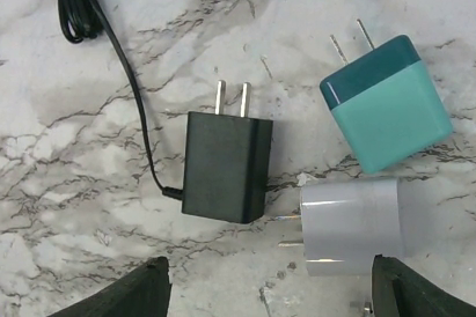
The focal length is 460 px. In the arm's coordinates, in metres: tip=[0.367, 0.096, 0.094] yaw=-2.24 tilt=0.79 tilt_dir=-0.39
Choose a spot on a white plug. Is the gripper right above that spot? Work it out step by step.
White plug: pixel (350, 218)
Going straight down, the gripper lands at: (310, 240)
Error right in the image ≈ 0.017 m
Error up in the image ≈ 0.011 m
Image right, in the arm's axes = (cos(yaw), sin(yaw)) = (cos(-2.24), sin(-2.24)) = (-0.620, -0.784)
Image up, in the arm's axes = (-sin(yaw), cos(yaw)) = (0.784, -0.620)
Move = error right × image right + error up × image up = 0.017 × (-0.620, -0.784) + 0.011 × (0.784, -0.620) = (-0.002, -0.020) m
Target = tip + move = (0.367, 0.096) + (-0.002, -0.020) = (0.365, 0.076) m
Distance to move = √((-0.002)² + (-0.020)²) = 0.02010 m
Lined up (within 0.02 m)? 0.02010 ≥ 0.02, so no
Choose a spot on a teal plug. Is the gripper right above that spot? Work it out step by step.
Teal plug: pixel (386, 107)
Going straight down, the gripper lands at: (310, 240)
Error right in the image ≈ 0.032 m
Error up in the image ≈ 0.056 m
Image right, in the arm's axes = (cos(yaw), sin(yaw)) = (cos(-2.24), sin(-2.24)) = (-0.620, -0.784)
Image up, in the arm's axes = (-sin(yaw), cos(yaw)) = (0.784, -0.620)
Move = error right × image right + error up × image up = 0.032 × (-0.620, -0.784) + 0.056 × (0.784, -0.620) = (0.024, -0.060) m
Target = tip + move = (0.367, 0.096) + (0.024, -0.060) = (0.391, 0.036) m
Distance to move = √(0.024² + (-0.060)²) = 0.065 m
Lined up (within 0.02 m)? 0.065 ≥ 0.02, so no
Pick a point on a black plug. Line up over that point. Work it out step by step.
Black plug: pixel (226, 156)
Going straight down, the gripper lands at: (310, 240)
Error right in the image ≈ -0.039 m
Error up in the image ≈ 0.037 m
Image right, in the arm's axes = (cos(yaw), sin(yaw)) = (cos(-2.24), sin(-2.24)) = (-0.620, -0.784)
Image up, in the arm's axes = (-sin(yaw), cos(yaw)) = (0.784, -0.620)
Move = error right × image right + error up × image up = -0.039 × (-0.620, -0.784) + 0.037 × (0.784, -0.620) = (0.053, 0.008) m
Target = tip + move = (0.367, 0.096) + (0.053, 0.008) = (0.420, 0.104) m
Distance to move = √(0.053² + 0.008²) = 0.054 m
Lined up already (within 0.02 m)? 0.054 ≥ 0.02, so no
